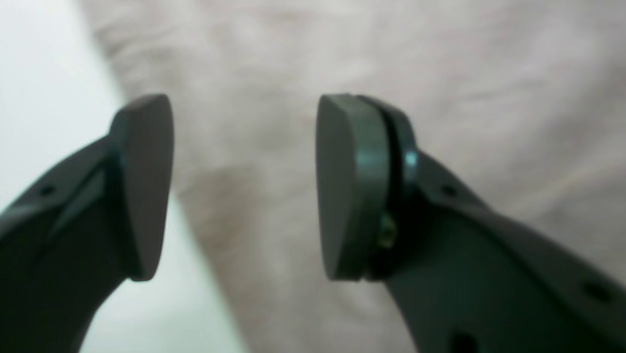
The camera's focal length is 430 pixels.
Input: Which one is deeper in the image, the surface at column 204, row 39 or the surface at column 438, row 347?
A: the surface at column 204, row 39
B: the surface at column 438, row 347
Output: A
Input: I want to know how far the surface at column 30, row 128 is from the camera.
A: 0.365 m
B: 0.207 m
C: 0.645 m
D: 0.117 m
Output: B
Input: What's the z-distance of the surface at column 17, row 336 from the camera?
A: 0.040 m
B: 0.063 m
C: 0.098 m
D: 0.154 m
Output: B
